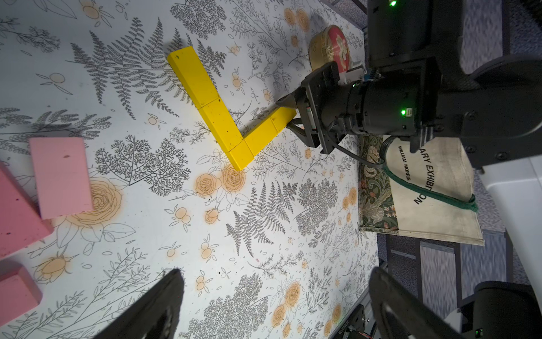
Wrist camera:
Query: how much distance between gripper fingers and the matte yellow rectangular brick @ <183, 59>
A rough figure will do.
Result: approx. 23 cm
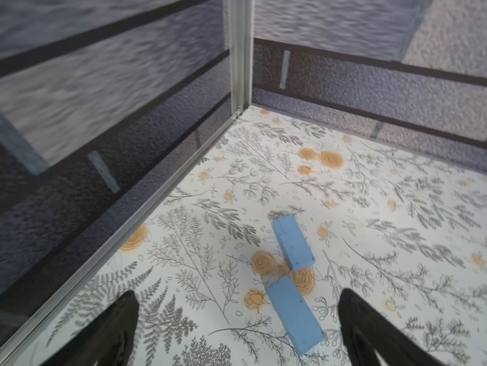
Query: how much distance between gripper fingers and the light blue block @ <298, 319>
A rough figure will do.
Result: approx. 14 cm
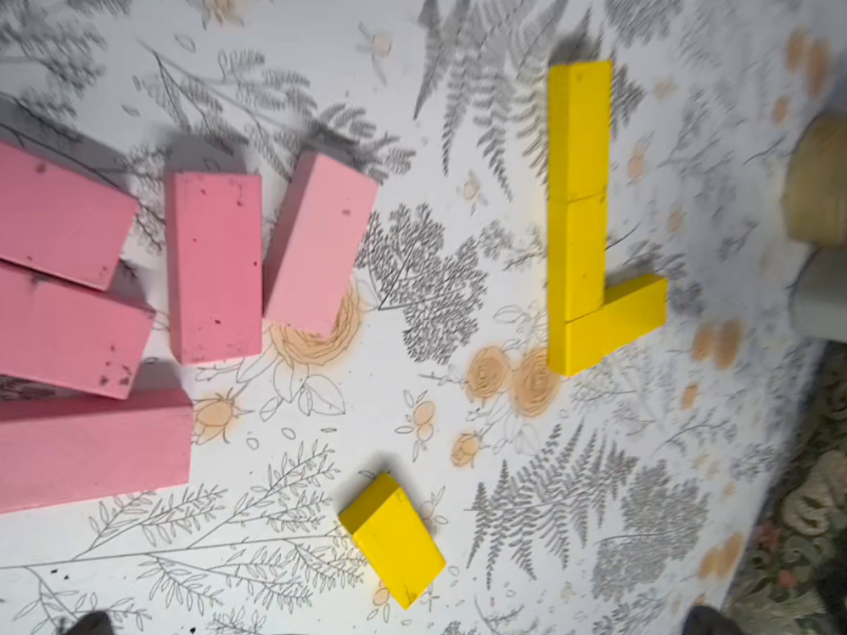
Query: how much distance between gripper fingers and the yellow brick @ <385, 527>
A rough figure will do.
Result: approx. 17 cm
